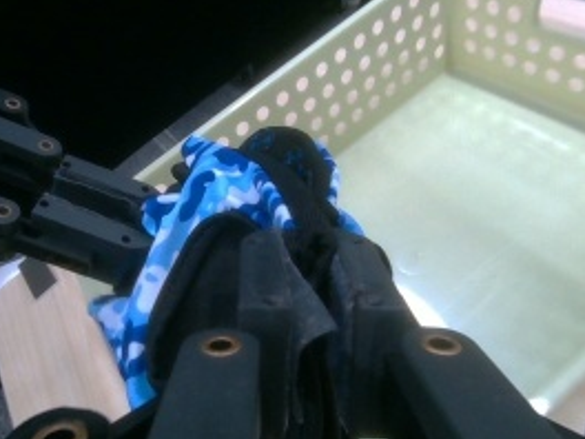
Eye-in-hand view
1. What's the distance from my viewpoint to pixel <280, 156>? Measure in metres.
0.153 m
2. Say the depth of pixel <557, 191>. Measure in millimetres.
277 mm
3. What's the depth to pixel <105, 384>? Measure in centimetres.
28.3 cm
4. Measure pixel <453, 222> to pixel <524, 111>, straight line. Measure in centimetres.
9.3 cm
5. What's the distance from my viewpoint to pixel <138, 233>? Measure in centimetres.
15.8 cm
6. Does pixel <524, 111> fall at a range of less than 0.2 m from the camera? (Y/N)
N
